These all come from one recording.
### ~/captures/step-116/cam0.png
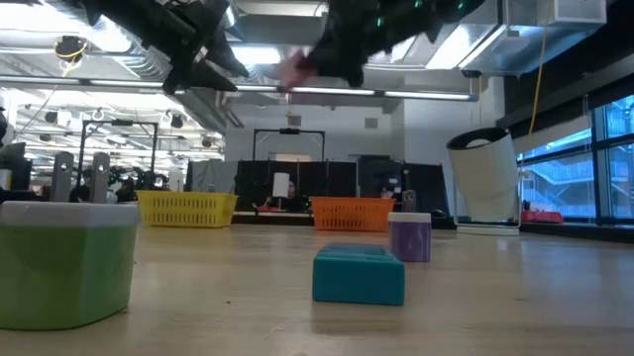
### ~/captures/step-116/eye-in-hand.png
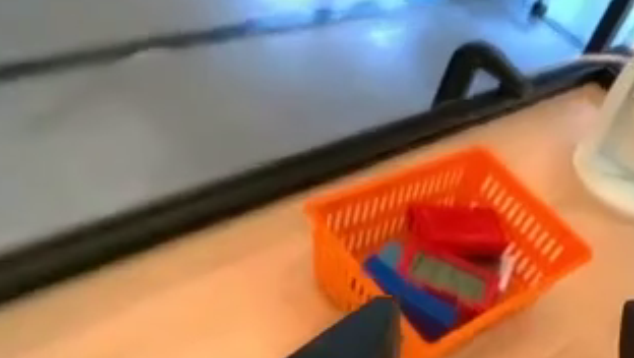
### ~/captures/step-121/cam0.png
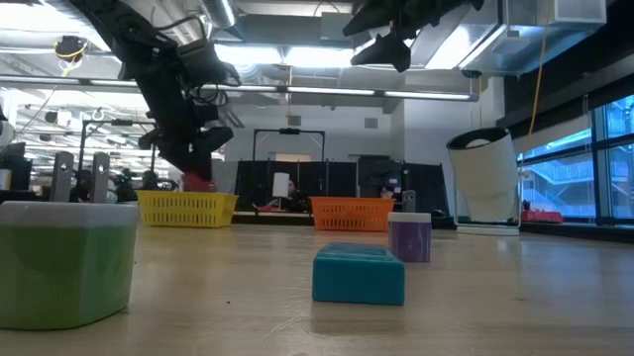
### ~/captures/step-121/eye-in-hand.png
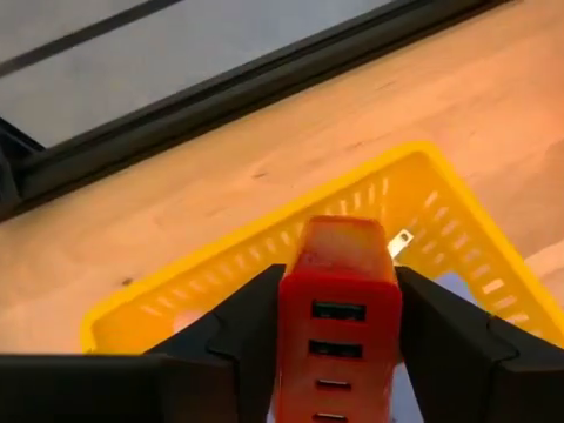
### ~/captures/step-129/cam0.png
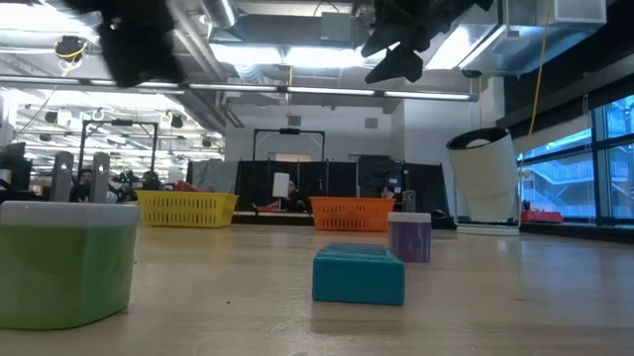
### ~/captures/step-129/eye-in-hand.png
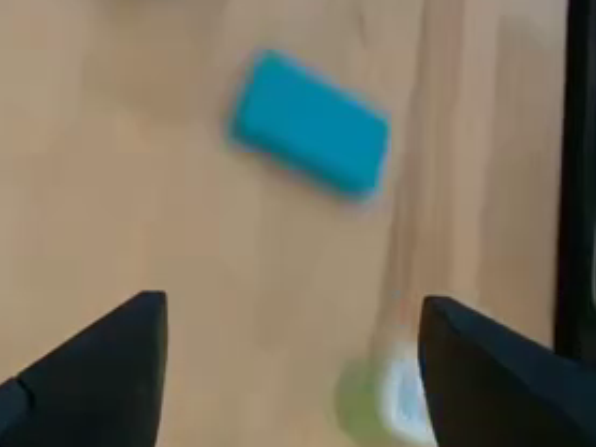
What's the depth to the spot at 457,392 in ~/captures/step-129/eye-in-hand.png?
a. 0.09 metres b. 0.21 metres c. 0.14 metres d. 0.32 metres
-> a
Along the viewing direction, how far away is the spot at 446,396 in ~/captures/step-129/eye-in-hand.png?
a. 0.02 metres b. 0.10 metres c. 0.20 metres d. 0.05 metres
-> b
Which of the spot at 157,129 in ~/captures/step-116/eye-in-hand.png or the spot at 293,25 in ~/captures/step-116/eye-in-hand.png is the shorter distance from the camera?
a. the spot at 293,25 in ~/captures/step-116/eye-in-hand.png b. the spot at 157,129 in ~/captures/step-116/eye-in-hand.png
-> b
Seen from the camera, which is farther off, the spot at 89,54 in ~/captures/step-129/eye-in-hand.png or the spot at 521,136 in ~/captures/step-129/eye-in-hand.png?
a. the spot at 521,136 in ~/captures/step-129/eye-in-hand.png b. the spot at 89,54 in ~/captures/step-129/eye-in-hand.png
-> a
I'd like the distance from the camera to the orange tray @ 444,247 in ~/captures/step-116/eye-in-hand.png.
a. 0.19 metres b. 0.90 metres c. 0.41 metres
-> c
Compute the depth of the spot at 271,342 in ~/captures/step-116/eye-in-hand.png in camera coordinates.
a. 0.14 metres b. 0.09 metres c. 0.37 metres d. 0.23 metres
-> c
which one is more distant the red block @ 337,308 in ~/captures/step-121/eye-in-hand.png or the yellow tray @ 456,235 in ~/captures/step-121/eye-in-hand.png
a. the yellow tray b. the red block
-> a
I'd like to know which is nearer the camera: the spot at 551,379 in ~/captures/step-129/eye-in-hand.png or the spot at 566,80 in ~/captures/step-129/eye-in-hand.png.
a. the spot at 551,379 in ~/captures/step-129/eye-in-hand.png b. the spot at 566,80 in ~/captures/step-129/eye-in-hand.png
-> a
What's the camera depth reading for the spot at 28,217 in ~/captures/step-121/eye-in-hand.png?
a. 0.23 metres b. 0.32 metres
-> a
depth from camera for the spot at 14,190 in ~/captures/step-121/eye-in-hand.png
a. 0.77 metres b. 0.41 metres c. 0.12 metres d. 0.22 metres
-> d
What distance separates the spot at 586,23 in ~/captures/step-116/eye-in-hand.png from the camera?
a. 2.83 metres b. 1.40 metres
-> a
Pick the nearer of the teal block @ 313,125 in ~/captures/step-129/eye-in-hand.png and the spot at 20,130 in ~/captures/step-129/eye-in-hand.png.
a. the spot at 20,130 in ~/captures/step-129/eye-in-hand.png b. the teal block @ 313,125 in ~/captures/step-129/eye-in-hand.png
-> a
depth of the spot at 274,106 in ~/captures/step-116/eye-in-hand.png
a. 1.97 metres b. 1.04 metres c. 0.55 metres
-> a
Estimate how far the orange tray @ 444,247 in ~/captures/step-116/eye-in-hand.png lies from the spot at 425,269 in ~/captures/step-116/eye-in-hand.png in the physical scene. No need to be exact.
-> 0.03 metres
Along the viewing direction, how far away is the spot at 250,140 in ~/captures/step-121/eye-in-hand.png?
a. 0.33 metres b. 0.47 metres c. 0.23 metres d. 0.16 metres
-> c
